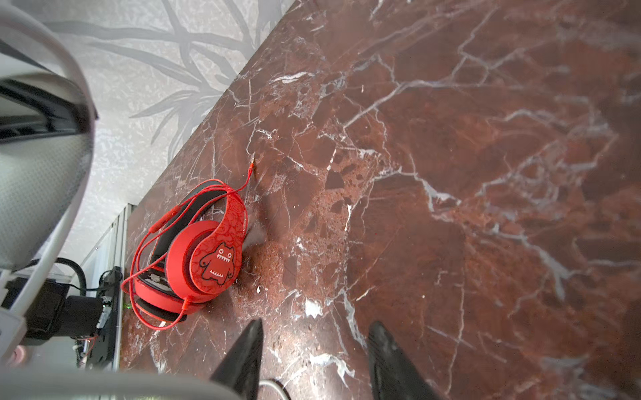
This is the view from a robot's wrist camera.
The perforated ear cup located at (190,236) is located 197 millimetres from the end effector's fingertips.
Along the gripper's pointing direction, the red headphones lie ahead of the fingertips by 115 millimetres.
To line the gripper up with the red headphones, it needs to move 119 millimetres left.
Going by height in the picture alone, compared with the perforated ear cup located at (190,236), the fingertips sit lower.
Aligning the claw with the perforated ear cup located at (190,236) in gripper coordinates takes 128 millimetres left and 53 millimetres down.
